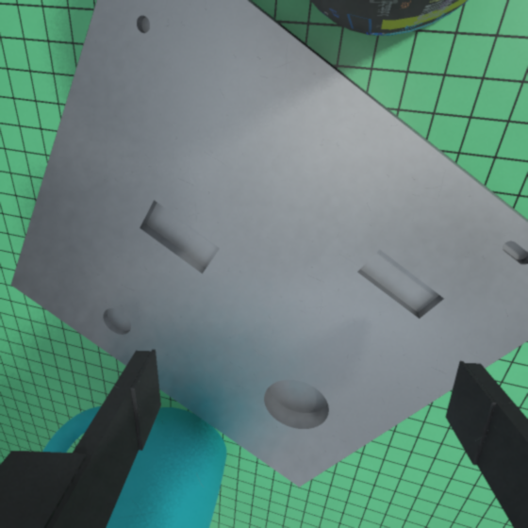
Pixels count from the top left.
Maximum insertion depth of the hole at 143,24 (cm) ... 0.3
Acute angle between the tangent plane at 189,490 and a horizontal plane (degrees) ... 86
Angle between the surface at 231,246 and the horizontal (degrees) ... 0
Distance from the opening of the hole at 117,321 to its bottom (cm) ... 0.3
